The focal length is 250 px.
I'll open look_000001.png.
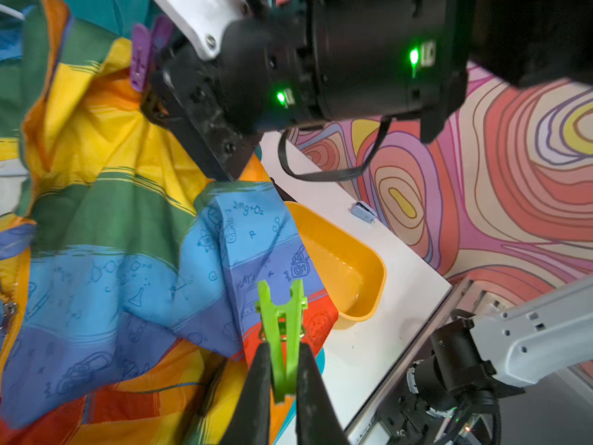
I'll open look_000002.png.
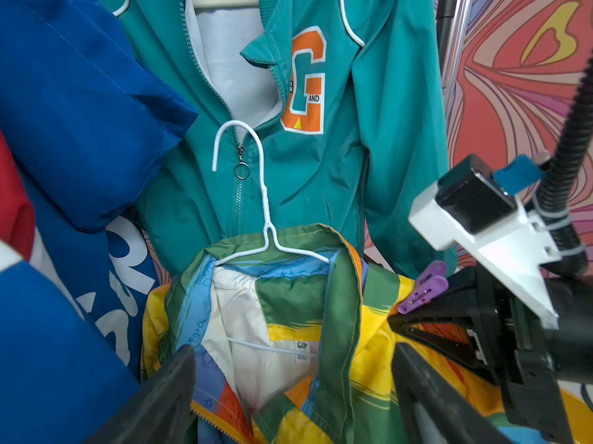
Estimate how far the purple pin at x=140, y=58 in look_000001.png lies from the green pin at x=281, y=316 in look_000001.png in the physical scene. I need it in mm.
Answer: Close to 168 millimeters.
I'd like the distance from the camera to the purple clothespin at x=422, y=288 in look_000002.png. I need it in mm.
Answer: 193 millimeters.
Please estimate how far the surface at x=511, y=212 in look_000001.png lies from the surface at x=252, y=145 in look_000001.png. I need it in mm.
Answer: Around 574 millimeters.
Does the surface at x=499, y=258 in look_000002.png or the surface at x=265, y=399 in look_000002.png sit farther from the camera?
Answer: The surface at x=265, y=399 in look_000002.png lies farther out.
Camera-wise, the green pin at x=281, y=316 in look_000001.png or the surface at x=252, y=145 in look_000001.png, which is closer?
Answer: the green pin at x=281, y=316 in look_000001.png
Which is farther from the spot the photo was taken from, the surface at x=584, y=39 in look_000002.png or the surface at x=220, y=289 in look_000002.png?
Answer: My answer is the surface at x=584, y=39 in look_000002.png.
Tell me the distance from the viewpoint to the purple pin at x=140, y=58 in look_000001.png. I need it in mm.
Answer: Maybe 149 millimeters.
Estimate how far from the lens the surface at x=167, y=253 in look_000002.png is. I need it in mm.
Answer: 364 millimeters from the camera.
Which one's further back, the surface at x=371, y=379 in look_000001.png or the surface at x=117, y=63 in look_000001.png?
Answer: The surface at x=371, y=379 in look_000001.png sits farther back.
